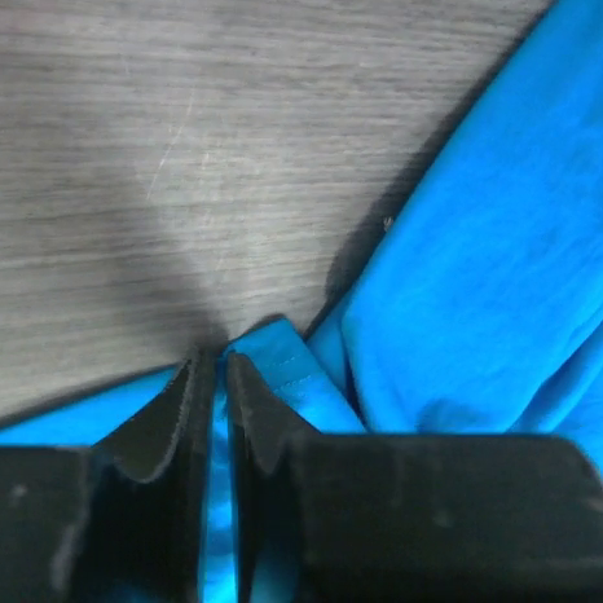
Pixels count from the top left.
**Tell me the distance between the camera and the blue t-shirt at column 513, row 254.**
14.6 cm.

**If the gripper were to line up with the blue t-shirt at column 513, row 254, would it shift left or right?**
right

